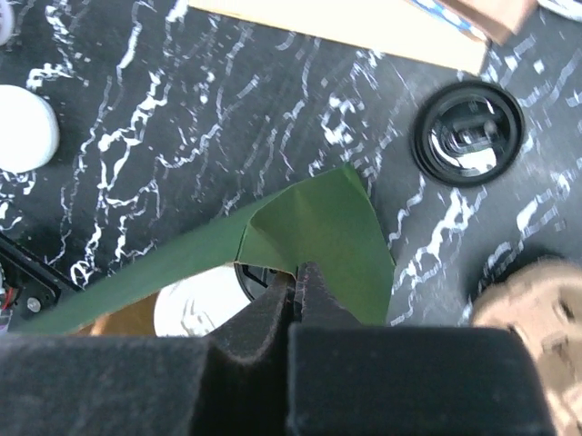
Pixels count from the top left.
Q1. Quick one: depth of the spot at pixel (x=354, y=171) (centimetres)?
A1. Maybe 35.3 cm.

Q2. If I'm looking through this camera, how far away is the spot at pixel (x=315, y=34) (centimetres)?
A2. About 34.4 cm from the camera.

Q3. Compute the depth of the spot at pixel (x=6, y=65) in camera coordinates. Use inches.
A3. Roughly 18.1 in from the viewpoint.

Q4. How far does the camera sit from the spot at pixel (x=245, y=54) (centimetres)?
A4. The spot at pixel (x=245, y=54) sits about 37.1 cm away.

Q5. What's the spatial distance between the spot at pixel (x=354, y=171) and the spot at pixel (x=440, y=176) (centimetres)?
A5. Around 7.5 cm, point to point.

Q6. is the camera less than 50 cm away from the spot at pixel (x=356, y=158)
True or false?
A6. true

